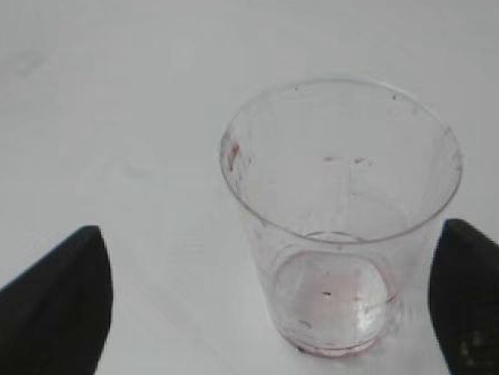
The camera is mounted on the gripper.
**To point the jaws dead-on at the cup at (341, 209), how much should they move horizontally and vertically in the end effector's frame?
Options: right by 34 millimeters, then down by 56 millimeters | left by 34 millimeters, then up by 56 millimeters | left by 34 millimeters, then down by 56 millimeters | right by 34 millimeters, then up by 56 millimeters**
right by 34 millimeters, then down by 56 millimeters

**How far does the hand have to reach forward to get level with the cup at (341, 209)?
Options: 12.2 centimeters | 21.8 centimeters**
12.2 centimeters

